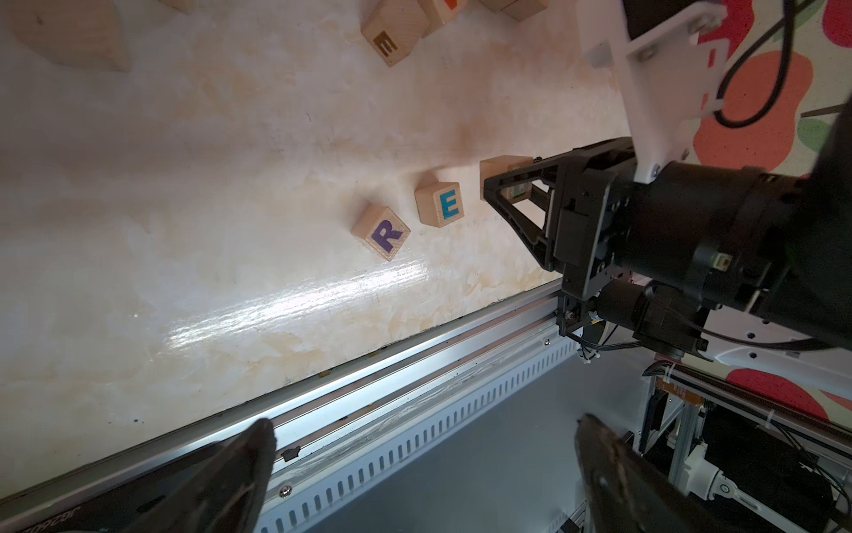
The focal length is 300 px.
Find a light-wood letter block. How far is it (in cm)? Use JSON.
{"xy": [380, 228], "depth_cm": 22.1}
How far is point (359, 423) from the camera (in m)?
0.28
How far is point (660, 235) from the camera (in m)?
0.15
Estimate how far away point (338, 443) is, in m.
0.27
